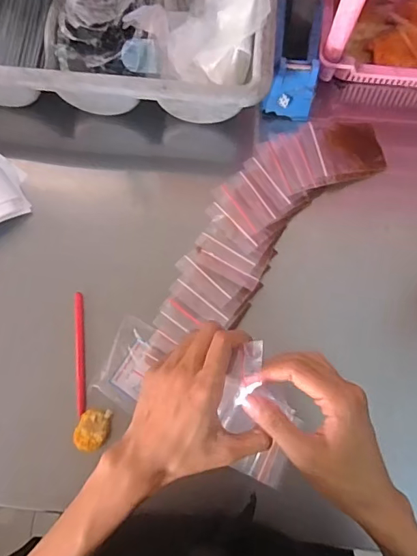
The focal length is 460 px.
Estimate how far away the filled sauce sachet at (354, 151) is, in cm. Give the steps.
Edges: (338, 121), (352, 184)
Actual size: about 7.5 cm
Apparent size = sqrt((352 - 338)^2 + (184 - 121)^2) = 65 px
Distance = focal length * actual size / apparent size = 460 * 7.5 / 65 = 53.1 cm
